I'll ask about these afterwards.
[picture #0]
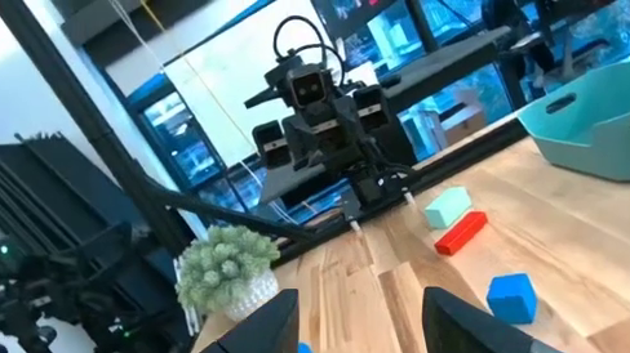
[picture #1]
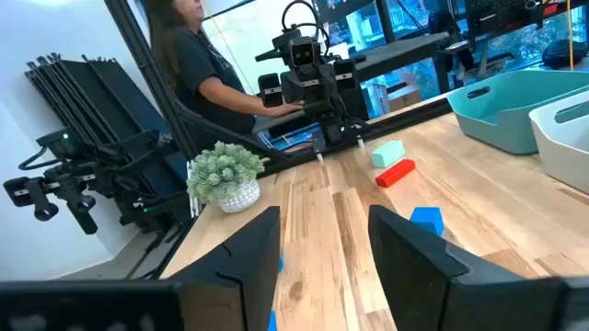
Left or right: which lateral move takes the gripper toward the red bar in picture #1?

Right

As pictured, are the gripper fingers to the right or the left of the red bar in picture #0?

Left

